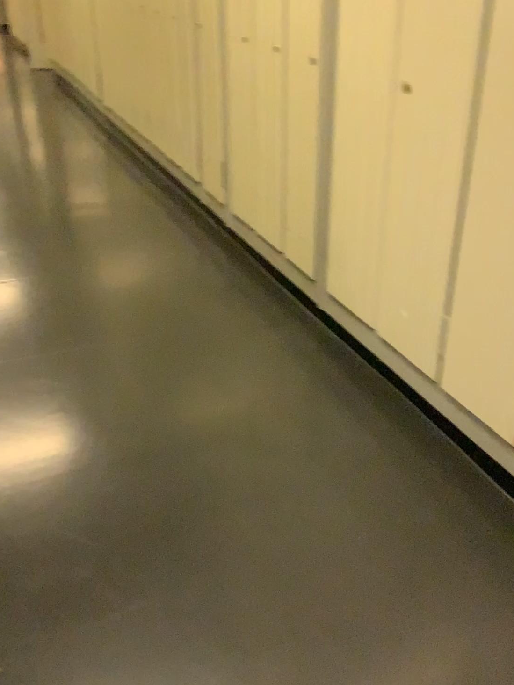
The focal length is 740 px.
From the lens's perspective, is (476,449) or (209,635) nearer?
(209,635)

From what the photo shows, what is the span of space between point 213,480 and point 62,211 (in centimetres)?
249

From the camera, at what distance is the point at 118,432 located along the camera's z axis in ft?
7.57

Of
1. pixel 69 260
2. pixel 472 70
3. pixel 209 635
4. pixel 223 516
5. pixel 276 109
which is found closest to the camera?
pixel 209 635

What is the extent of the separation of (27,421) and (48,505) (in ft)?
1.42

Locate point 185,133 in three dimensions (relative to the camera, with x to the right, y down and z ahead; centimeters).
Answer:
(-38, -109, 393)

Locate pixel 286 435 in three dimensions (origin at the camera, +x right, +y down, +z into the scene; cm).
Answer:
(9, 29, 228)

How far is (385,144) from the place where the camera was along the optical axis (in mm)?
2163

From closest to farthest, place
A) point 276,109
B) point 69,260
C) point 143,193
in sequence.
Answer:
point 276,109, point 69,260, point 143,193

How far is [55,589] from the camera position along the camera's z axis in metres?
1.74

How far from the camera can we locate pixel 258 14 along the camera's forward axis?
280 centimetres

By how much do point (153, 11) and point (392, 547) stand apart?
3.25 m

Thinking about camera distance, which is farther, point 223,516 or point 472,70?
point 223,516

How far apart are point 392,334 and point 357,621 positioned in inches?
37.8

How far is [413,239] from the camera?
83.4 inches

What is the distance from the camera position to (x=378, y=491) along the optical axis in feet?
6.72

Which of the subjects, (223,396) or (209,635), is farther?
(223,396)

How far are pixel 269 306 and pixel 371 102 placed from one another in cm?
110

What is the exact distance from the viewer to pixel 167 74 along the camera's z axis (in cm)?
398

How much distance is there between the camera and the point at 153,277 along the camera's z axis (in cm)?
335

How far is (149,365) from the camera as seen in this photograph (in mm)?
2664

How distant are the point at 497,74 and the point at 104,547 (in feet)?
4.79

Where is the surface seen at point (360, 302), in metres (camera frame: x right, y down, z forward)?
(0.35, -0.13, 2.48)
